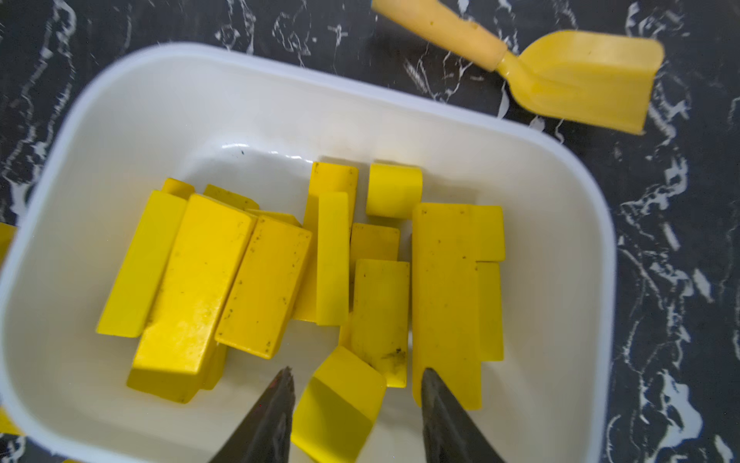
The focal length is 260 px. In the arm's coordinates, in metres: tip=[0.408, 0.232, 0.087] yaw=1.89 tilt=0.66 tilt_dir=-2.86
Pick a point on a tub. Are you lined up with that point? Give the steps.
Tub: pixel (160, 100)
Where the gripper would land if lowered straight down: (359, 364)
Error right in the image: about -0.098 m
Error up in the image: about 0.115 m
Image right, in the arm's axes = (cos(yaw), sin(yaw)) = (cos(1.89), sin(1.89)) = (-0.314, 0.949)
Image up, in the arm's axes = (-sin(yaw), cos(yaw)) = (-0.949, -0.314)
Move = error right * image right + error up * image up = -0.098 * (-0.314, 0.949) + 0.115 * (-0.949, -0.314) = (-0.078, -0.129) m
Goal = tip + move = (0.408, 0.232) + (-0.078, -0.129) = (0.330, 0.103) m
Length of the move = sqrt((-0.078)^2 + (-0.129)^2) = 0.151 m
Lined up (within 0.02 m)? 0.151 >= 0.02, so no
